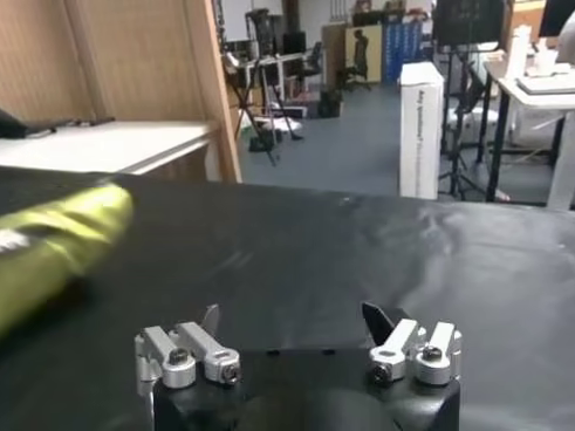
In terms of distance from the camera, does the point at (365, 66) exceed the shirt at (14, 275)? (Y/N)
Y
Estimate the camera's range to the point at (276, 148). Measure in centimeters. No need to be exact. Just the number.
411
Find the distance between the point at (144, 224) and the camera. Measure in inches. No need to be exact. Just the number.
24
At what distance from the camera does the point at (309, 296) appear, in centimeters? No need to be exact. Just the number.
41
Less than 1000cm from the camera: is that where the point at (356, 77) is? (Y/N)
Y
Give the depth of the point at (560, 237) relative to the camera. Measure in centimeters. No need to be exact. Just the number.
48
